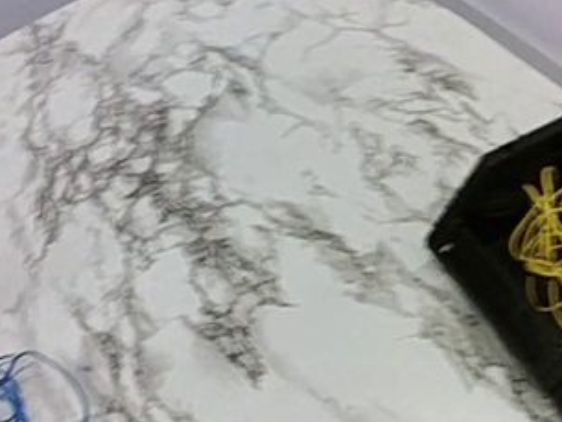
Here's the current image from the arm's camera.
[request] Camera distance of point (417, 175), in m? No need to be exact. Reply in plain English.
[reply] The distance from the camera to point (417, 175) is 0.44 m.
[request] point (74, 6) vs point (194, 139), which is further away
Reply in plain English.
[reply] Given point (74, 6) and point (194, 139), the farther one from the lens is point (74, 6).
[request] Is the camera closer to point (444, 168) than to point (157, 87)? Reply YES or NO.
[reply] YES
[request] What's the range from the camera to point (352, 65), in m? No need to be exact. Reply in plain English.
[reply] The distance between the lens and point (352, 65) is 0.53 m.
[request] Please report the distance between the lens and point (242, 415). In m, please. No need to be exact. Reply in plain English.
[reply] In this image, the depth of point (242, 415) is roughly 0.35 m.
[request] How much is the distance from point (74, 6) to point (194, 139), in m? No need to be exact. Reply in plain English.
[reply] The Euclidean distance from point (74, 6) to point (194, 139) measures 0.32 m.
